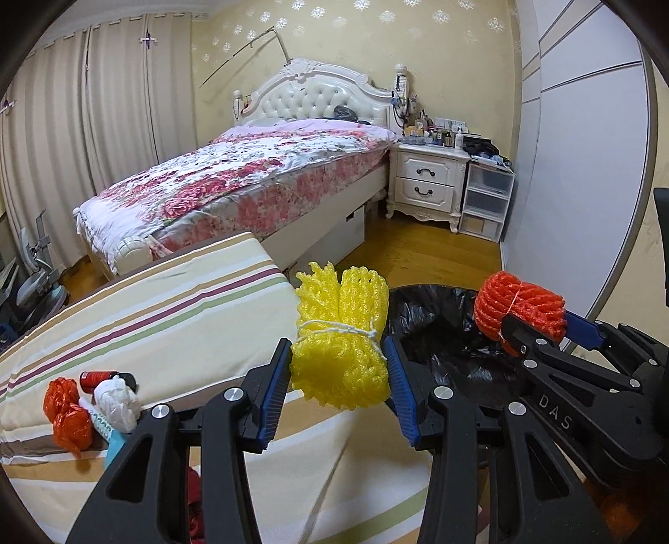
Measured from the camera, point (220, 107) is 235.7 centimeters away.
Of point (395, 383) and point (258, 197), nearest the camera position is point (395, 383).
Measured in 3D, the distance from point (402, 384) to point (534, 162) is 131.8 centimeters.
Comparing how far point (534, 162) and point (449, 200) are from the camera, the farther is point (449, 200).
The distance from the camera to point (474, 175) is 141.2 centimeters.
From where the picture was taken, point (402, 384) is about 8.4 centimeters away.
